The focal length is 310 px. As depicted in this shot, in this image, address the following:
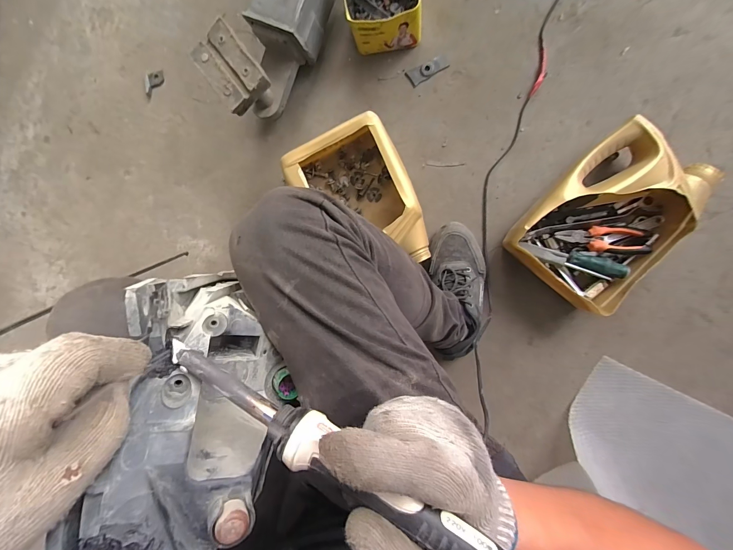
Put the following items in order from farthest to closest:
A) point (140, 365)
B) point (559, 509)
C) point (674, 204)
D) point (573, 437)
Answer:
1. point (573, 437)
2. point (674, 204)
3. point (559, 509)
4. point (140, 365)

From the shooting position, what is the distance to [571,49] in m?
0.58

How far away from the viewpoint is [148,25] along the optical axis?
28.34 inches

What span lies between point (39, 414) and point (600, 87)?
82.8 cm

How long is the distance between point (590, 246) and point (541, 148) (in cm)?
20.8

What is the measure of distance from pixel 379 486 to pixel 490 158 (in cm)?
62.8

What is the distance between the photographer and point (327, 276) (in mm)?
267

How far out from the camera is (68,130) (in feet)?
2.58

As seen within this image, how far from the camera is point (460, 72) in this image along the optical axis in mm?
613

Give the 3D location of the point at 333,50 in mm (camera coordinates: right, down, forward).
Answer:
(-69, -465, 651)

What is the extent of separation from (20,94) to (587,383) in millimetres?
1482

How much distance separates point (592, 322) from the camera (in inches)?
24.25

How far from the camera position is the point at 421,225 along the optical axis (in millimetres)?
586

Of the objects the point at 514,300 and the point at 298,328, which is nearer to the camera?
the point at 298,328

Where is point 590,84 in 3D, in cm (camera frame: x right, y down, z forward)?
(41.5, -35.2, 58.0)

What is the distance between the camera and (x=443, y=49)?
61.3 centimetres

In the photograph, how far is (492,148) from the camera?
61.8 centimetres

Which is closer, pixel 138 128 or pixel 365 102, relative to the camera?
pixel 365 102

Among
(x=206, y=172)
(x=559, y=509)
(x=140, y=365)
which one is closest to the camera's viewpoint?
(x=140, y=365)

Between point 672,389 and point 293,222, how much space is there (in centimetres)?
80.8

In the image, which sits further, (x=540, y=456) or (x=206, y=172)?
(x=206, y=172)

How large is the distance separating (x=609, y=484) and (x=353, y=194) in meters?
0.78

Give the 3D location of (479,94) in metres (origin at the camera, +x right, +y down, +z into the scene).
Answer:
(0.220, -0.352, 0.612)
